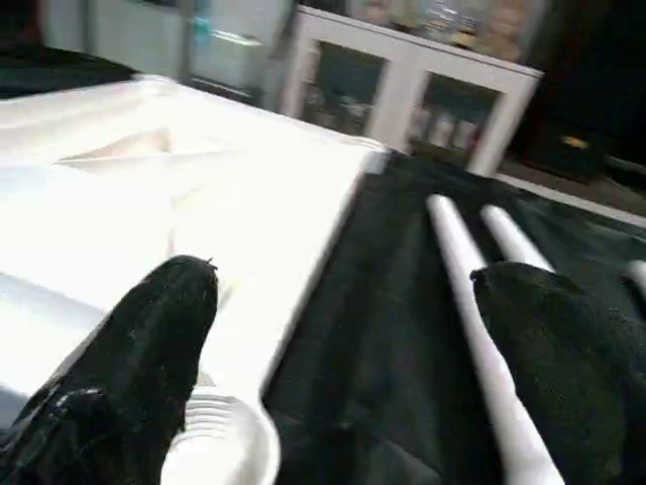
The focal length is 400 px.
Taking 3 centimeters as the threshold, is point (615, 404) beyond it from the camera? yep
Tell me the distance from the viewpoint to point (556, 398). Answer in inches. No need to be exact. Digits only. 3
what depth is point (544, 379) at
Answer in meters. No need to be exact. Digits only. 0.08
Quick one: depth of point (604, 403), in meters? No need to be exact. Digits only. 0.07
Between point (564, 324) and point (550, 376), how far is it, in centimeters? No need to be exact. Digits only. 1
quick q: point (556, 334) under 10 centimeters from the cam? yep
